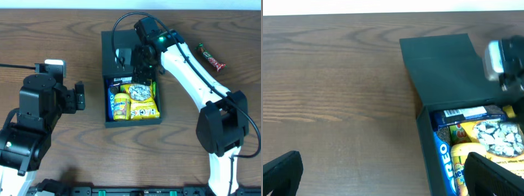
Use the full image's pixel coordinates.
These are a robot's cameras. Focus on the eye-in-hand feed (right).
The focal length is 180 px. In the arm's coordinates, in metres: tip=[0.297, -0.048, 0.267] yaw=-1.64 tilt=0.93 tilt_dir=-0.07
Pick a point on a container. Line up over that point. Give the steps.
Container: at (424, 136)
Where the gripper would land: (378, 181)
Error right in the picture ≈ 0.090 m
Error up in the picture ≈ 0.081 m
Picture right, in the arm's axes = (cos(yaw), sin(yaw)) = (cos(-1.64), sin(-1.64)) = (-0.069, -0.998)
Picture up, in the arm's axes = (-sin(yaw), cos(yaw)) = (0.998, -0.069)
Move = error right × picture right + error up × picture up = 0.090 × (-0.069, -0.998) + 0.081 × (0.998, -0.069) = (0.075, -0.095) m
Goal = tip + move = (0.297, -0.048) + (0.075, -0.095) = (0.372, -0.143) m
Length of the move = √(0.075² + (-0.095)²) = 0.121 m
Lined up before the move (within 0.02 m)? 0.121 ≥ 0.02, so no
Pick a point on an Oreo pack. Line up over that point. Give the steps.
Oreo pack: at (444, 158)
Where the gripper would land: (378, 181)
Error right in the picture ≈ 0.118 m
Error up in the picture ≈ 0.037 m
Picture right, in the arm's axes = (cos(yaw), sin(yaw)) = (cos(-1.64), sin(-1.64)) = (-0.069, -0.998)
Picture up, in the arm's axes = (-sin(yaw), cos(yaw)) = (0.998, -0.069)
Move = error right × picture right + error up × picture up = 0.118 × (-0.069, -0.998) + 0.037 × (0.998, -0.069) = (0.029, -0.120) m
Goal = tip + move = (0.297, -0.048) + (0.029, -0.120) = (0.326, -0.168) m
Length of the move = √(0.029² + (-0.120)²) = 0.123 m
Lined up before the move (within 0.02 m)? 0.123 ≥ 0.02, so no
